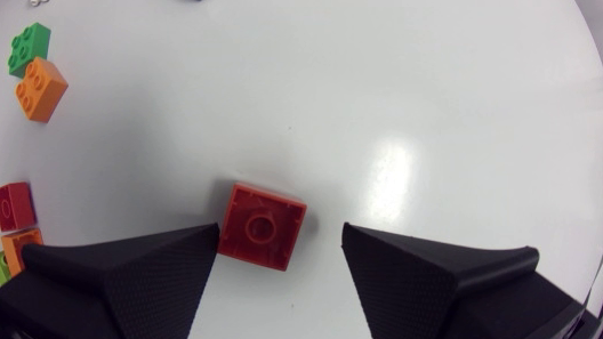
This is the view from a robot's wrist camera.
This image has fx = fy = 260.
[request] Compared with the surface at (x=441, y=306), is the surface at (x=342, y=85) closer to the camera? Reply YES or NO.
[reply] NO
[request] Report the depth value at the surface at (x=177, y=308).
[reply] about 7.1 centimetres
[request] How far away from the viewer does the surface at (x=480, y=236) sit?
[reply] about 14.8 centimetres
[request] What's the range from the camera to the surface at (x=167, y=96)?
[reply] about 11.9 centimetres
